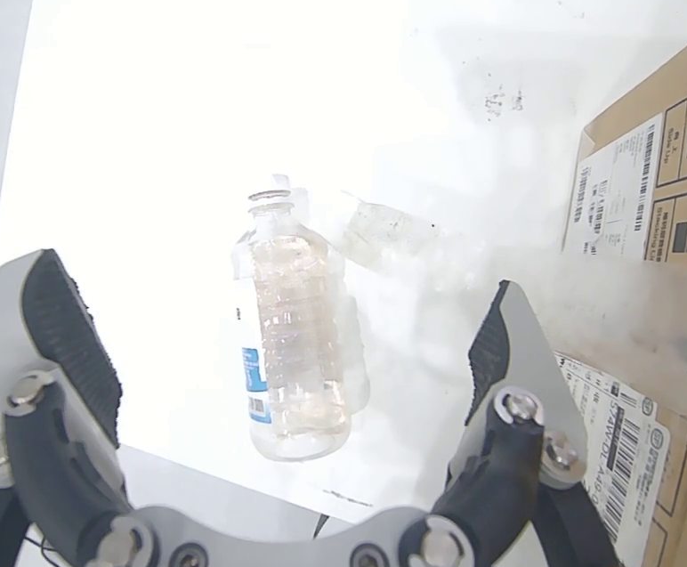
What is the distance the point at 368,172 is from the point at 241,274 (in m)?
0.116

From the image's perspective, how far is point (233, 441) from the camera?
1.083 ft

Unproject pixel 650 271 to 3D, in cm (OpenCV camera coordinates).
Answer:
(12.2, -0.5, 18.1)

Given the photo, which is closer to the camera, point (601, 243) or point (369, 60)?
point (601, 243)

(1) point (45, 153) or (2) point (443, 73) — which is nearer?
(2) point (443, 73)

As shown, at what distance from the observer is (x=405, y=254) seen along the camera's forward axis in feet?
1.003

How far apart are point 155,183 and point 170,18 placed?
136mm

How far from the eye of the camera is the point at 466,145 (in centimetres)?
29.7

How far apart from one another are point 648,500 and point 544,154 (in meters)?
0.209

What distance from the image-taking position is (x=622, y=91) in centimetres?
28.1

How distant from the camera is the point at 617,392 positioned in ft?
0.632

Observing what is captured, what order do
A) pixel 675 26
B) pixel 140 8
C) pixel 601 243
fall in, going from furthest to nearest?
pixel 140 8 > pixel 675 26 > pixel 601 243

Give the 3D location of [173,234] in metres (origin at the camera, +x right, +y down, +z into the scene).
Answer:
(-0.136, -0.039, 0.328)

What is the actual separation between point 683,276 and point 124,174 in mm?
357

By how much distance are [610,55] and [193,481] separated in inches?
40.47

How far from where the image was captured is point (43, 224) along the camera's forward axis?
1.125ft

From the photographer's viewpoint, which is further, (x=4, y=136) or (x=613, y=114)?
(x=4, y=136)

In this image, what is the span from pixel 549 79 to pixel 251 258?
22.8cm

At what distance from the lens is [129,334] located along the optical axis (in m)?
0.338

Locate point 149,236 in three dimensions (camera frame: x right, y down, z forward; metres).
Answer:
(-0.159, -0.038, 0.331)

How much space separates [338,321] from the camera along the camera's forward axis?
315mm

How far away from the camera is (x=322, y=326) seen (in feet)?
0.931

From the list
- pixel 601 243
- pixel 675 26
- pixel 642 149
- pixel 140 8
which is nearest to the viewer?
pixel 642 149
